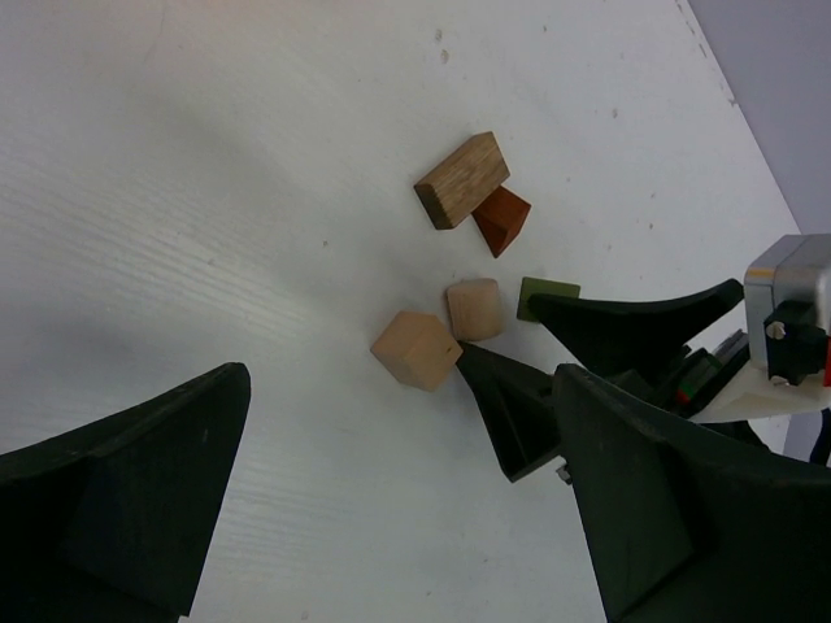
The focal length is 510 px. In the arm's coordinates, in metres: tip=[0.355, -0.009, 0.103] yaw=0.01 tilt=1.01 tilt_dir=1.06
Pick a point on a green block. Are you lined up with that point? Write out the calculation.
Green block: pixel (533, 286)
Going straight down, the gripper lands at: (261, 366)
Gap right in the picture ≈ 0.183 m
Gap up in the picture ≈ 0.042 m
Picture right, in the arm's axes = (cos(yaw), sin(yaw)) = (cos(0.01), sin(0.01)) = (1.000, 0.010)
Picture up, in the arm's axes = (-sin(yaw), cos(yaw)) = (-0.010, 1.000)
Move = gap right · picture right + gap up · picture up = 0.183 · (1.000, 0.010) + 0.042 · (-0.010, 1.000) = (0.183, 0.044) m
New position = tip + move = (0.355, -0.009) + (0.183, 0.044) = (0.538, 0.035) m
Distance to move = √(0.183² + 0.044²) = 0.188 m
Lined up (within 0.02 m)? 0.188 ≥ 0.02, so no
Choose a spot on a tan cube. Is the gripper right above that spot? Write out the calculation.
Tan cube: pixel (417, 349)
Going straight down, the gripper lands at: (261, 366)
Gap right in the picture ≈ 0.068 m
Gap up in the picture ≈ 0.006 m
Picture right, in the arm's axes = (cos(yaw), sin(yaw)) = (cos(0.01), sin(0.01)) = (1.000, 0.010)
Picture up, in the arm's axes = (-sin(yaw), cos(yaw)) = (-0.010, 1.000)
Move = gap right · picture right + gap up · picture up = 0.068 · (1.000, 0.010) + 0.006 · (-0.010, 1.000) = (0.068, 0.007) m
New position = tip + move = (0.355, -0.009) + (0.068, 0.007) = (0.423, -0.002) m
Distance to move = √(0.068² + 0.007²) = 0.068 m
Lined up (within 0.02 m)? 0.068 ≥ 0.02, so no
